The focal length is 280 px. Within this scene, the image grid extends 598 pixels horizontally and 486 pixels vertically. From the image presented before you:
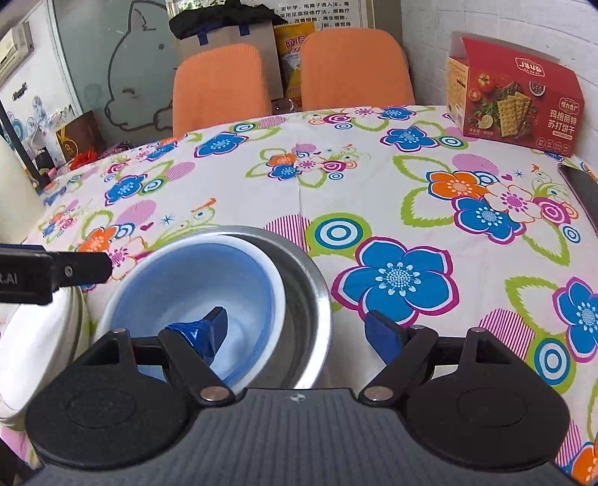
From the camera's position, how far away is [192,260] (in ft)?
0.592

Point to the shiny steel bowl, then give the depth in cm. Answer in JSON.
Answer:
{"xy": [310, 284], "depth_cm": 14.7}

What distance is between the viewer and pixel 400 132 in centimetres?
37.2

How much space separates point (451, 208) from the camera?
24.1 centimetres

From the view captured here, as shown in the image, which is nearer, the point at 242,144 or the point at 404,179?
the point at 404,179

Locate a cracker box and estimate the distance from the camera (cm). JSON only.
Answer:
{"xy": [516, 97], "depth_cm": 27.3}

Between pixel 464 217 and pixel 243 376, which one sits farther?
pixel 464 217

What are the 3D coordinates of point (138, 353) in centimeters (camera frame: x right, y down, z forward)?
(-5.6, 3.7, 7.9)

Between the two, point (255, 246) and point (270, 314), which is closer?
point (270, 314)

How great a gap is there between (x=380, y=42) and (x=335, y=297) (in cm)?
93.2

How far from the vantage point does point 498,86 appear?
275 millimetres

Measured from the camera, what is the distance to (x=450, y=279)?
186 mm

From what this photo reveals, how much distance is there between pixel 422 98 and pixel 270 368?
1.246 metres

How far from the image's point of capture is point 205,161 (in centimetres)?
38.6

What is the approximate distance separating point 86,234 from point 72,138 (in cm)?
152.5

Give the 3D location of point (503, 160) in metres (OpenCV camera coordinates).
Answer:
(0.280, -0.116, 0.296)

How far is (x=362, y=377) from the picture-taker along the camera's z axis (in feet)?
0.487

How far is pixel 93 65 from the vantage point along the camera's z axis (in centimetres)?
106.3

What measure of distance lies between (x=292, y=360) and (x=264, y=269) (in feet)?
0.175
